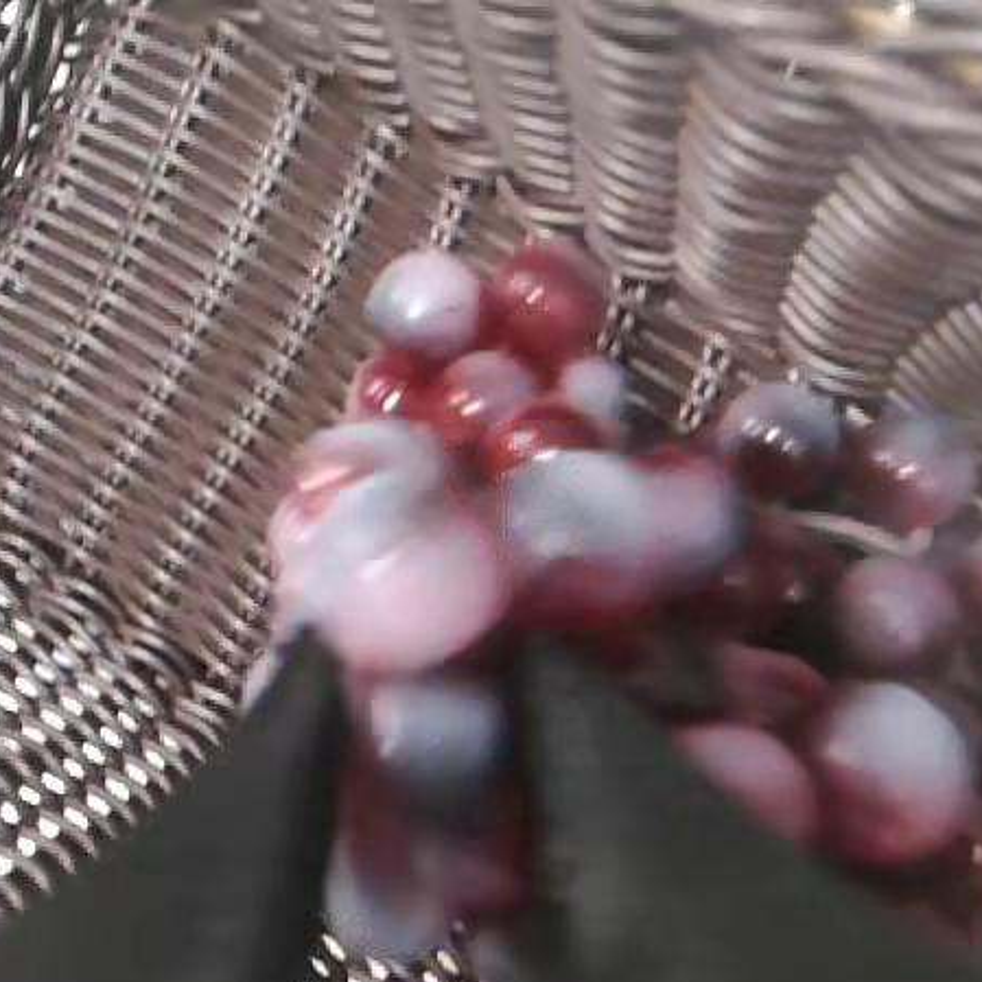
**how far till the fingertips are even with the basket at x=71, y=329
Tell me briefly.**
The along-axis distance from the fingertips to the basket at x=71, y=329 works out to 17.5 cm.

